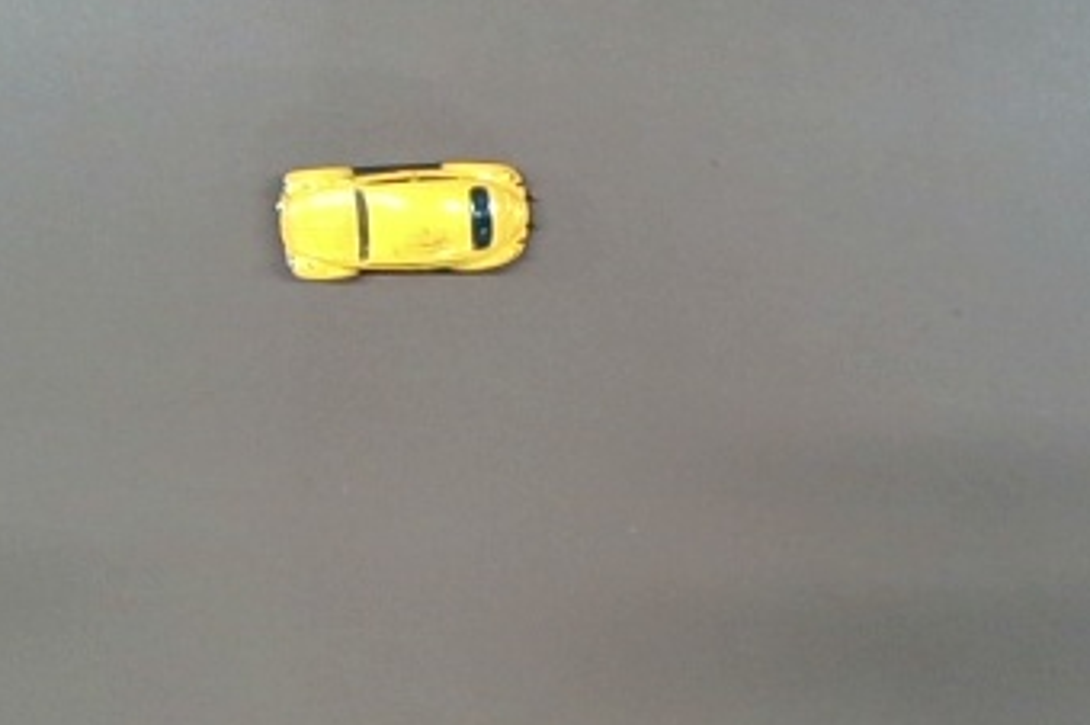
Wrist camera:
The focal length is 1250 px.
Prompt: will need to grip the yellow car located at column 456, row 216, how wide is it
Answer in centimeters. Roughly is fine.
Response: Roughly 5 centimeters.

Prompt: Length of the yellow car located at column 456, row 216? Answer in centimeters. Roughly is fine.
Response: Around 10 centimeters, longest side.

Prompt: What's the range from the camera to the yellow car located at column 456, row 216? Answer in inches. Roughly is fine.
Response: Maybe 20 inches.

